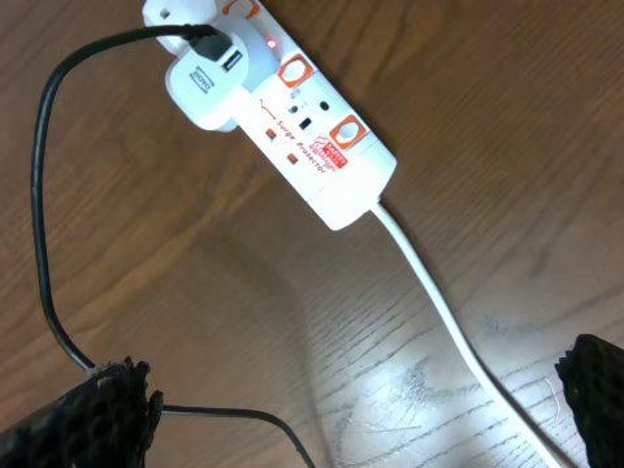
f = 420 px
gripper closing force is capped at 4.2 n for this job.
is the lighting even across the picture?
no, there's a bright glare on the surface toward the bottom right.
From the charger at 202,91, how far is the spot at 133,408? (Unit: meters)
0.210 metres
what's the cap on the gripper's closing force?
it's capped at 4.2 n.
Along the viewing direction, how far away is the spot at 471,368? (Unit: meters)
0.313 metres
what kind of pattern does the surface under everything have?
it has a brown wood grain pattern with darker streaks.
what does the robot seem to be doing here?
it looks like it's working around a power strip, maybe plugging in or unplugging something.
